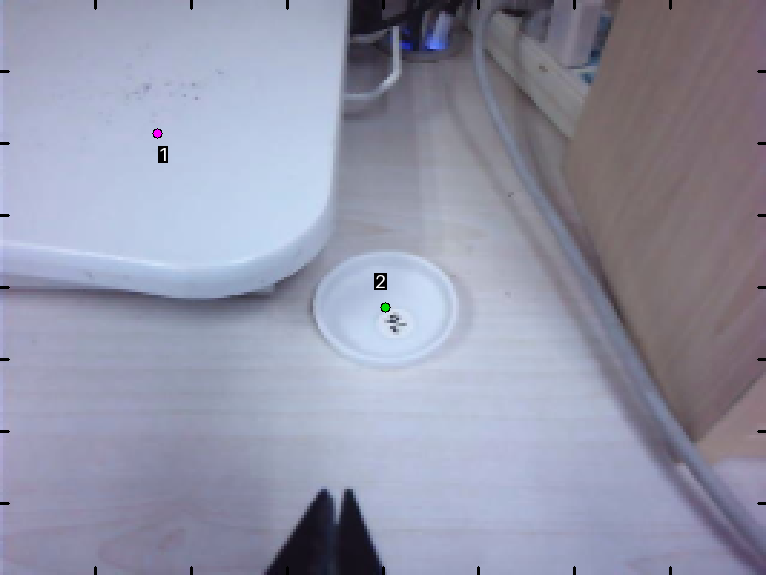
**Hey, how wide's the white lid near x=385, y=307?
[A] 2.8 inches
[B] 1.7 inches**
A

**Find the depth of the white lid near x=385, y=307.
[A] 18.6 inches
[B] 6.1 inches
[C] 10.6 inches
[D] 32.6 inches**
C

